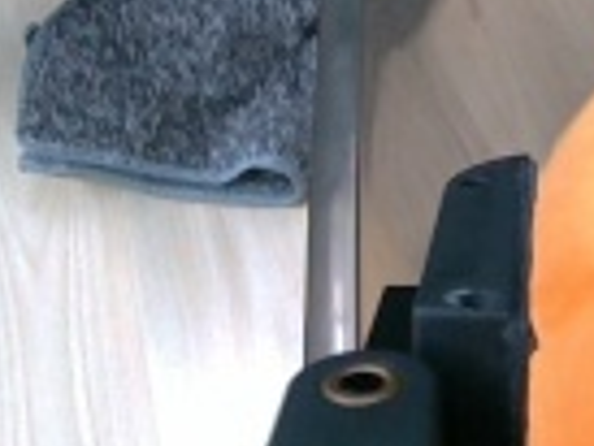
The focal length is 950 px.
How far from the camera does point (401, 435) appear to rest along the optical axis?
0.211ft

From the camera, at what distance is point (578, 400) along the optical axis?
0.158 meters

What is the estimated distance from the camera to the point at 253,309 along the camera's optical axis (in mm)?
341

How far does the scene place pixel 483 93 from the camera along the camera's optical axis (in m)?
0.255

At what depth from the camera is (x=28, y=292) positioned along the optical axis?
391 mm

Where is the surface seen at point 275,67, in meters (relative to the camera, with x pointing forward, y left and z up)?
(0.366, 0.007, 0.059)

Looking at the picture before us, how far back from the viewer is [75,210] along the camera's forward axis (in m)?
0.404

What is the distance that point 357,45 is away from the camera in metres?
0.199

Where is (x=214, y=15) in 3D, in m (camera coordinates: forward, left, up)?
(0.364, 0.029, 0.078)

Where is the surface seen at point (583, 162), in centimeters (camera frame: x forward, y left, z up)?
(17.9, -5.6, 1.2)

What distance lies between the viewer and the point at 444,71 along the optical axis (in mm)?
239

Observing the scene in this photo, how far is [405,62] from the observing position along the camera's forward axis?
8.54 inches
